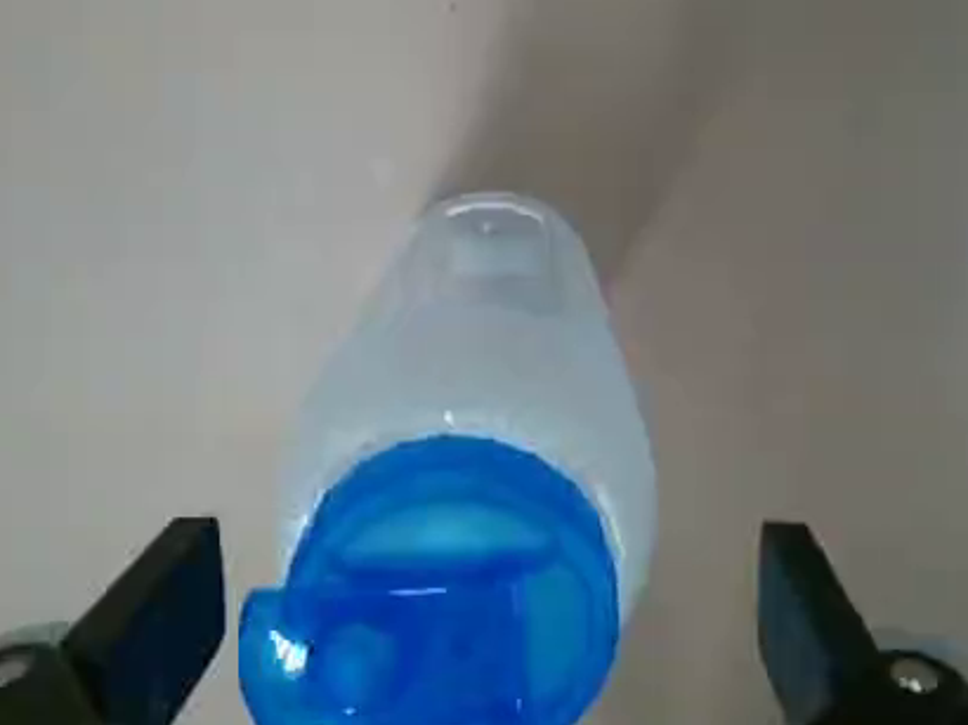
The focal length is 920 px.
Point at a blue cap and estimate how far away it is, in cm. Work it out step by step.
Position in the image: (437, 626)
Edge pixels: (291, 566), (615, 641)
Apparent span = √((615 - 291)² + (641 - 566)²) = 333 px
True span ≈ 6.0 cm
Depth = focal length · true span / apparent span = 920 · 6.0 / 333 = 16.6 cm
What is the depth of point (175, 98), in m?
0.380
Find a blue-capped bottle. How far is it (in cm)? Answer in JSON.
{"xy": [471, 478], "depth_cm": 16.5}
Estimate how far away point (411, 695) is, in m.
0.156
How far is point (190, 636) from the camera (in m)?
0.129
